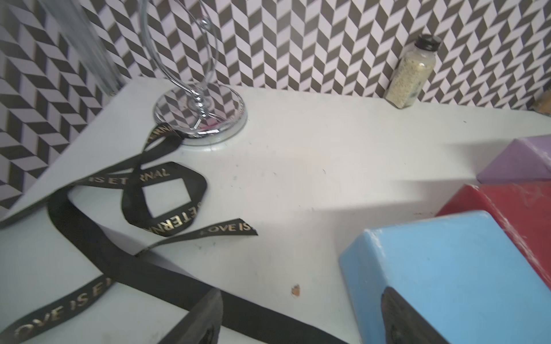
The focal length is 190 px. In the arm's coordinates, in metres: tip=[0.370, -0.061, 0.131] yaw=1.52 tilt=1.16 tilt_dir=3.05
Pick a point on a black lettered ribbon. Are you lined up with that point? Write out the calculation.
Black lettered ribbon: at (263, 324)
Spot straight below the gripper: (274, 318)
Error right in the picture ≈ -0.011 m
Error up in the picture ≈ -0.005 m
Picture right, in the arm's axes = (cos(yaw), sin(yaw)) = (cos(1.52), sin(1.52)) = (0.051, 0.999)
Picture up, in the arm's axes = (-sin(yaw), cos(yaw)) = (-0.999, 0.051)
Move = error right × picture right + error up × picture up = -0.011 × (0.051, 0.999) + (-0.005) × (-0.999, 0.051) = (0.004, -0.011) m
Goal = tip + move = (0.370, -0.061) + (0.004, -0.011) = (0.374, -0.072) m
Distance to move = √(0.004² + (-0.011)²) = 0.012 m
Lined up (within 0.02 m)? 0.012 < 0.02, so yes
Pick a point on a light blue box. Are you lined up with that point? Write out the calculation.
Light blue box: at (452, 263)
Spot straight below the gripper: (274, 318)
Error right in the picture ≈ 0.142 m
Error up in the picture ≈ 0.028 m
Picture right, in the arm's axes = (cos(yaw), sin(yaw)) = (cos(1.52), sin(1.52)) = (0.051, 0.999)
Picture up, in the arm's axes = (-sin(yaw), cos(yaw)) = (-0.999, 0.051)
Move = error right × picture right + error up × picture up = 0.142 × (0.051, 0.999) + 0.028 × (-0.999, 0.051) = (-0.021, 0.143) m
Goal = tip + move = (0.370, -0.061) + (-0.021, 0.143) = (0.349, 0.082) m
Distance to move = √((-0.021)² + 0.143²) = 0.145 m
Lined up (within 0.02 m)? 0.145 ≥ 0.02, so no
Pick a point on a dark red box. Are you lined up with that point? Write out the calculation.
Dark red box: at (508, 199)
Spot straight below the gripper: (274, 318)
Error right in the picture ≈ 0.229 m
Error up in the picture ≈ 0.087 m
Picture right, in the arm's axes = (cos(yaw), sin(yaw)) = (cos(1.52), sin(1.52)) = (0.051, 0.999)
Picture up, in the arm's axes = (-sin(yaw), cos(yaw)) = (-0.999, 0.051)
Move = error right × picture right + error up × picture up = 0.229 × (0.051, 0.999) + 0.087 × (-0.999, 0.051) = (-0.075, 0.233) m
Goal = tip + move = (0.370, -0.061) + (-0.075, 0.233) = (0.295, 0.172) m
Distance to move = √((-0.075)² + 0.233²) = 0.245 m
Lined up (within 0.02 m)? 0.245 ≥ 0.02, so no
